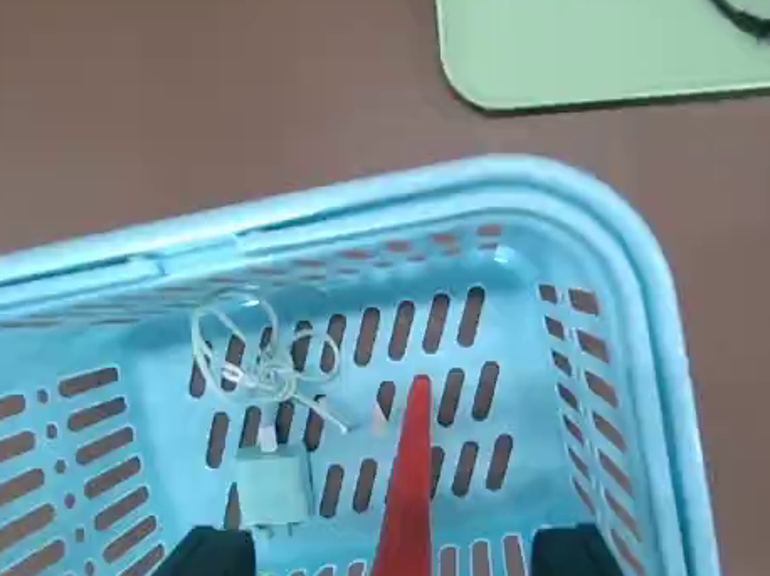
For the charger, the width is 1.7 inches.
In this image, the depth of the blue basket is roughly 8.7 inches.
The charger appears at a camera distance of 15.5 inches.
